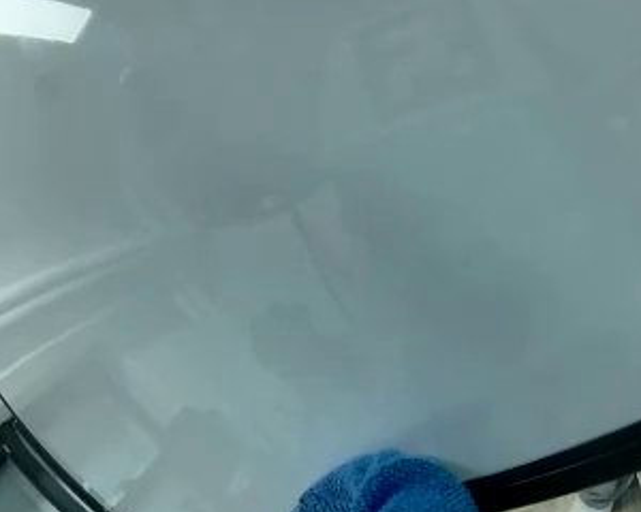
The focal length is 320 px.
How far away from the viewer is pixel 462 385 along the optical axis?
0.296 feet

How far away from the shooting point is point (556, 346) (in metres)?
0.077

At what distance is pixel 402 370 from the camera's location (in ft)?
0.331

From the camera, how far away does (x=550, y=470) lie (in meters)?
0.072

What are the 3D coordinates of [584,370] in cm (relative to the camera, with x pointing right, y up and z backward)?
(7.9, -3.0, -7.1)

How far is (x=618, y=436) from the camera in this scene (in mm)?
62

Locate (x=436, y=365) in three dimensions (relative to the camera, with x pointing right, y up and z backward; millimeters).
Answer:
(36, -34, -94)

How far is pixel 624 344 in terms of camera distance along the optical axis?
0.066 meters

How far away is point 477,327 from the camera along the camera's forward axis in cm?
8.9

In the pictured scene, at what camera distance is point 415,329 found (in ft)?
0.324

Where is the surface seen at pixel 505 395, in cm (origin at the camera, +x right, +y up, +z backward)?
(5.7, -4.2, -8.3)

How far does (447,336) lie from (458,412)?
0.028 metres

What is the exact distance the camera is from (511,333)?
8.4cm
